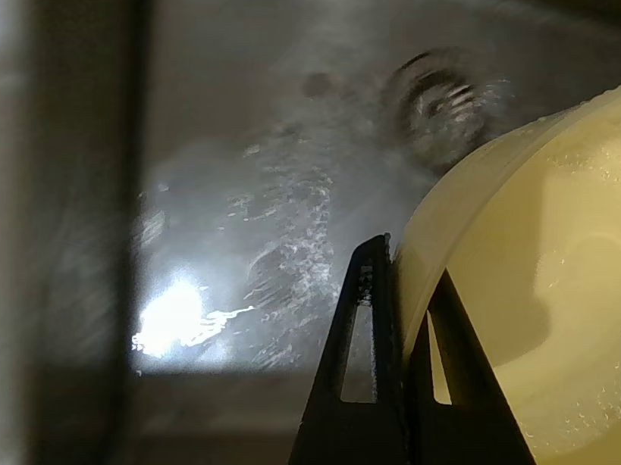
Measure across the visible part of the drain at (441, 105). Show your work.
Physical span ≈ 9.3 cm
Endpoints: (397, 139), (480, 75)
Apparent span = √((480 - 397)² + (139 - 75)²) = 105 px
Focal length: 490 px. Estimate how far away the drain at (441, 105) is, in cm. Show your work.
Depth = focal length × physical span / apparent span = 490 × 9.3 / 105 = 43.4 cm
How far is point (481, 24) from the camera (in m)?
0.408
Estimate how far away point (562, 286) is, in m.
0.159
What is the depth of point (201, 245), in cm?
38.0
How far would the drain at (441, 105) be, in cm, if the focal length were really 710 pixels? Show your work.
Depth = focal length × physical span / apparent span = 710 × 9.3 / 105 = 62.9 cm
